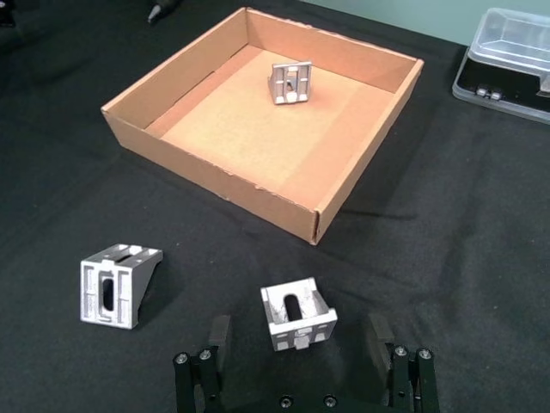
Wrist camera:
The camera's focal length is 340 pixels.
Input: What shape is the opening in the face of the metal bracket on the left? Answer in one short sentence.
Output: It is a long slot with rounded ends.
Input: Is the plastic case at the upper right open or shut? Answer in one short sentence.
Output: The plastic case looks shut.
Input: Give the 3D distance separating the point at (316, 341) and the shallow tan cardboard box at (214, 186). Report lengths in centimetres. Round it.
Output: 13
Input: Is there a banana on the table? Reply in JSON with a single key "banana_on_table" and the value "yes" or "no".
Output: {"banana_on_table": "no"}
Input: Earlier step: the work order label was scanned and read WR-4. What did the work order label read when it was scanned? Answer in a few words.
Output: WR-4
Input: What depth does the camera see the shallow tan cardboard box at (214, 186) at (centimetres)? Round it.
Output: 26
